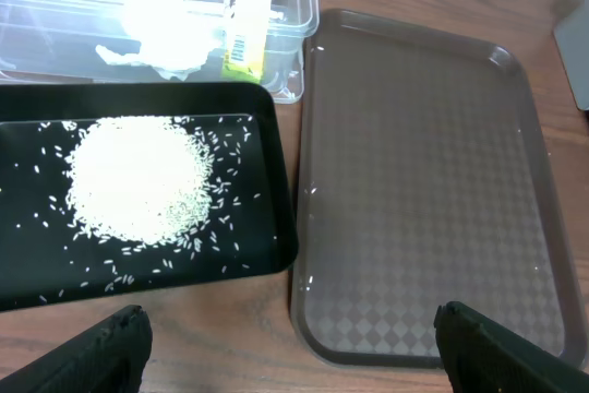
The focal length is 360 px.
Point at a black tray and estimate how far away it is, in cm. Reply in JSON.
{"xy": [8, 271], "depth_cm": 27.8}
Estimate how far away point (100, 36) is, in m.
0.305
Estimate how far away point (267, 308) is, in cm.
31.0
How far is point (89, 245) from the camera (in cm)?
29.7
